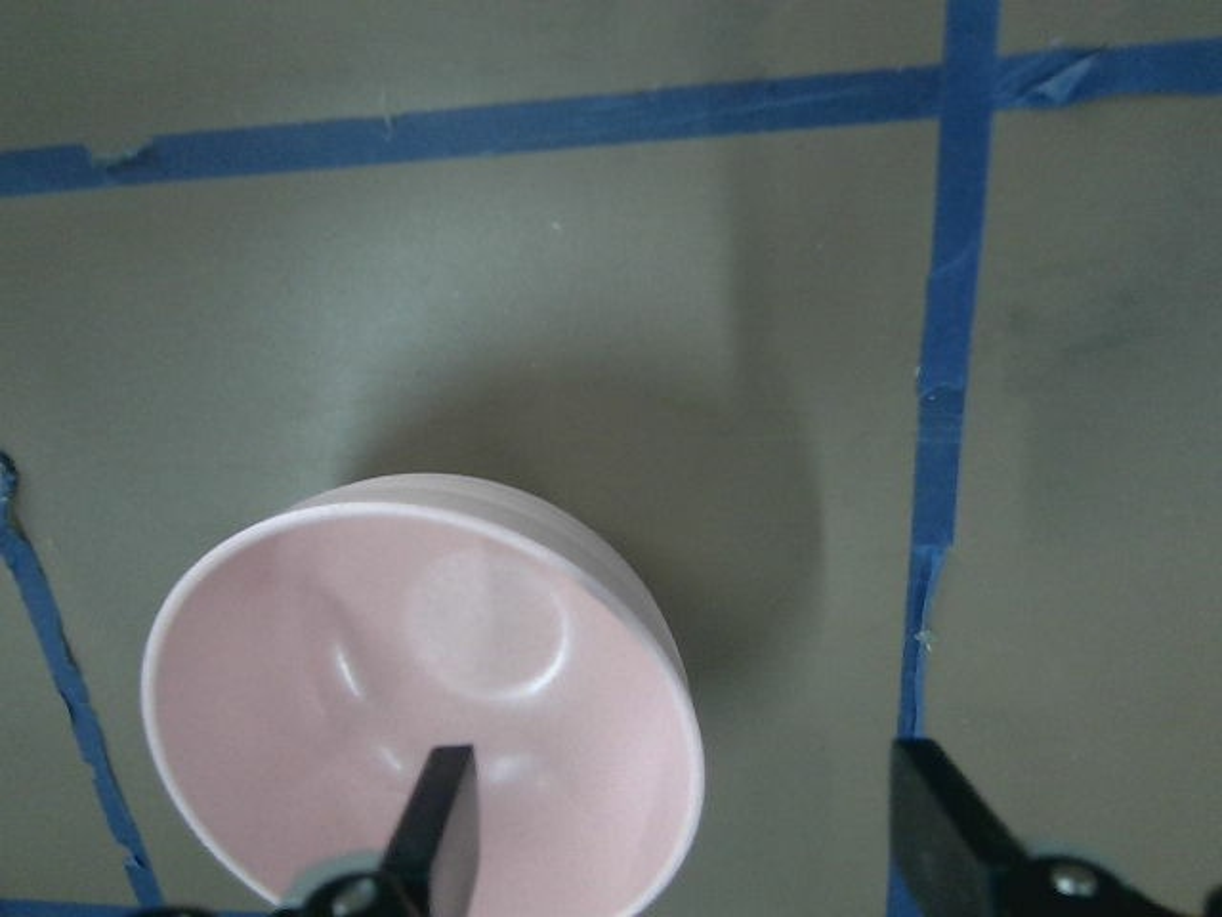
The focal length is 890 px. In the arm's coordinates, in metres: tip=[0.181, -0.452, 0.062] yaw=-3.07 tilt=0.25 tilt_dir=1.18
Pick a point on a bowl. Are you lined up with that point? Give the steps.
Bowl: pixel (384, 707)
Where the gripper would land: (694, 601)
Offset right in the image ~ -0.086 m
Offset up in the image ~ -0.035 m
Image right, in the arm's axes = (cos(yaw), sin(yaw)) = (cos(-3.07), sin(-3.07)) = (-0.997, -0.072)
Image up, in the arm's axes = (-sin(yaw), cos(yaw)) = (0.072, -0.997)
Move = offset right * image right + offset up * image up = -0.086 * (-0.997, -0.072) + (-0.035) * (0.072, -0.997) = (0.083, 0.041) m
Goal = tip + move = (0.181, -0.452) + (0.083, 0.041) = (0.264, -0.411) m
Length of the move = sqrt(0.083**2 + 0.041**2) = 0.093 m
Lined up (within 0.02 m)? 0.093 >= 0.02, so no
